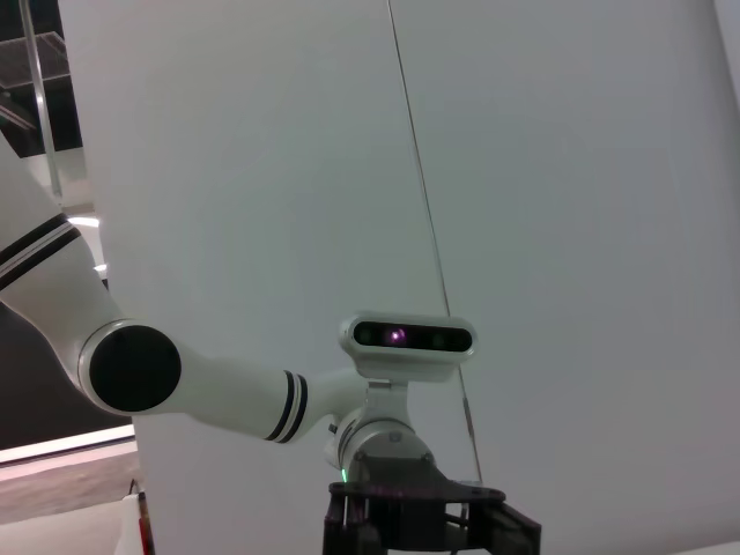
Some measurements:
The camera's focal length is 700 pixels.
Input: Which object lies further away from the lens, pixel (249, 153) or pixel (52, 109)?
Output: pixel (52, 109)
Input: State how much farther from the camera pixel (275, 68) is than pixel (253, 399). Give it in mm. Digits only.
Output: 275
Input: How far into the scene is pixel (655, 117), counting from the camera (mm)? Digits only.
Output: 799
